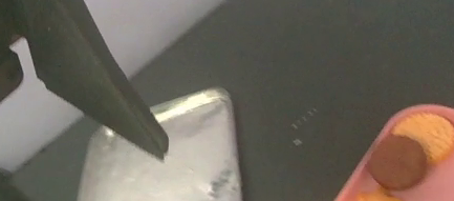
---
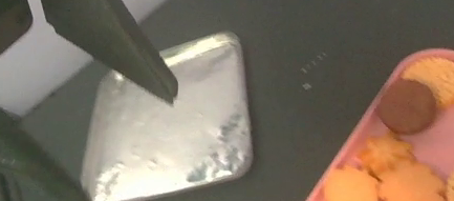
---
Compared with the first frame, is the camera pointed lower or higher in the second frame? lower
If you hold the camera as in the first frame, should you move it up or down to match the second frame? down
